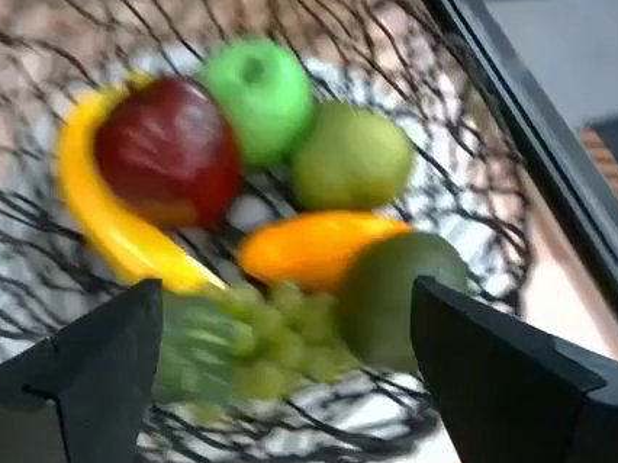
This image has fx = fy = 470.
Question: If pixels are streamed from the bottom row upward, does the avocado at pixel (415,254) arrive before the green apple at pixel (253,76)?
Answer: yes

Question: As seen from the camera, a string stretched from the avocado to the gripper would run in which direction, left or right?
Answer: left

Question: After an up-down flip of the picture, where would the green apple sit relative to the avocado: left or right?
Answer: left

